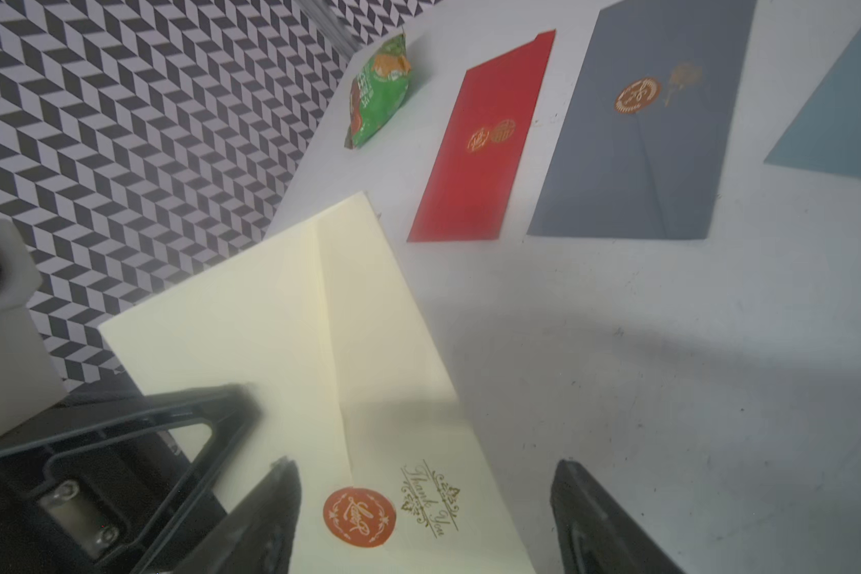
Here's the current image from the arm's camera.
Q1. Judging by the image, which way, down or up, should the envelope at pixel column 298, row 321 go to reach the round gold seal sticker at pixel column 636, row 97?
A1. Up

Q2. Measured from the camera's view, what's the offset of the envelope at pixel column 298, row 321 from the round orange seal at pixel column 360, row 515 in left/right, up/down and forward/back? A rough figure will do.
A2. Left by 1 in; up by 3 in; back by 0 in

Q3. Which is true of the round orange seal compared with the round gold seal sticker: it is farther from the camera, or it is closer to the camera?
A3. Closer

